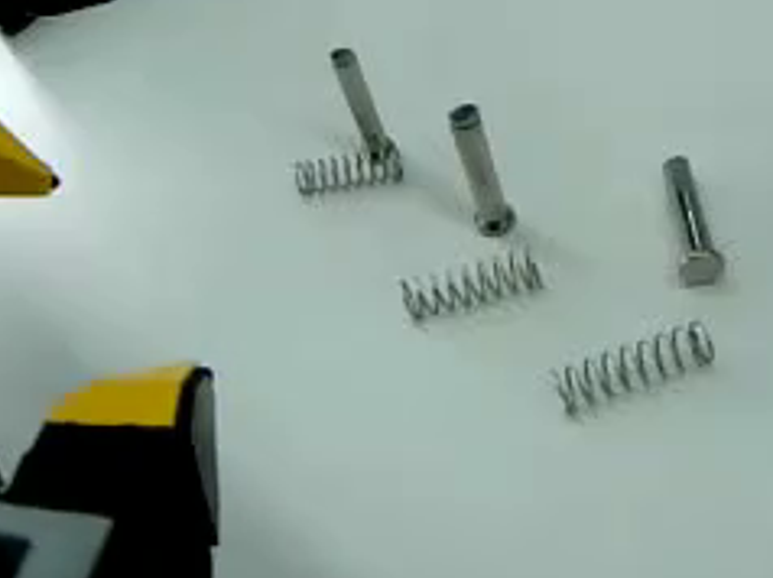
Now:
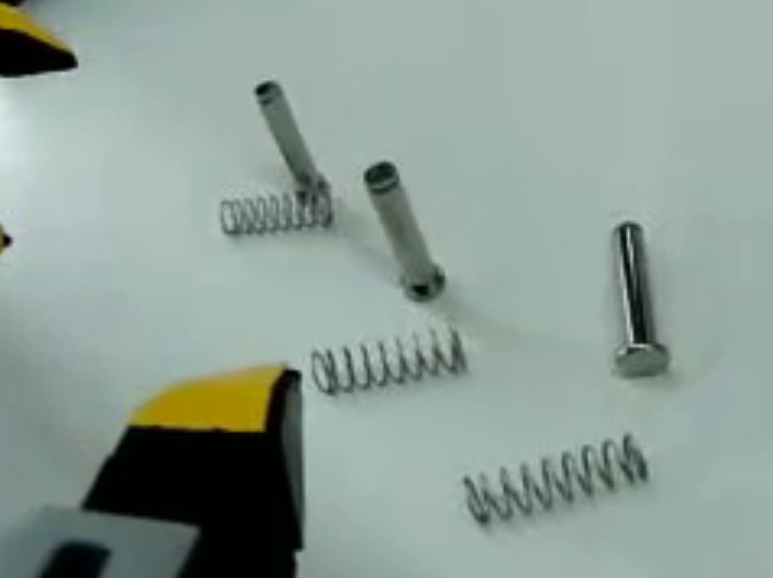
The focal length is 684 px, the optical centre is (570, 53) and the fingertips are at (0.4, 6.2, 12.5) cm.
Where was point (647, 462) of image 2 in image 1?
[713, 348]
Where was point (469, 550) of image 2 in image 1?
[558, 432]
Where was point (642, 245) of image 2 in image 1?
[690, 175]
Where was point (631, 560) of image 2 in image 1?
[701, 437]
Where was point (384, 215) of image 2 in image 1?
[465, 155]
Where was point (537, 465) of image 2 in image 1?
[616, 354]
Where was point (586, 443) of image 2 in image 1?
[658, 332]
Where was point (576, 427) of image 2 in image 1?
[648, 323]
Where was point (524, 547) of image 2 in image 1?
[606, 427]
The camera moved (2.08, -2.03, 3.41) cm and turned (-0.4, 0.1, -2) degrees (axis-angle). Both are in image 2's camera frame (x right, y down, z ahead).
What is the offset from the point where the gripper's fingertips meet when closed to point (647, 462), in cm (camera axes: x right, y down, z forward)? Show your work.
Match in image 1: (713, 348)
Lens distortion: too large to triangulate
Depth by eye ≈ 17.4 cm
Right of the camera ≈ 2.3 cm
Down from the camera ≈ 12.0 cm
Offset = (right, down, depth) − fingertips = (2.3, 12.0, 17.4) − (0.4, 6.2, 12.5) = (1.9, 5.8, 4.9) cm
Would the fingertips close on that exact spot? no
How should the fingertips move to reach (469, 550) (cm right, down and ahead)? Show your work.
Match in image 1: (558, 432)
Lens distortion: too large to triangulate
Depth by eye ≈ 15.4 cm
Right of the camera ≈ -2.9 cm
Down from the camera ≈ 14.0 cm
Offset = (right, down, depth) − fingertips = (-2.9, 14.0, 15.4) − (0.4, 6.2, 12.5) = (-3.3, 7.8, 2.9) cm
Would the fingertips close on that exact spot? no
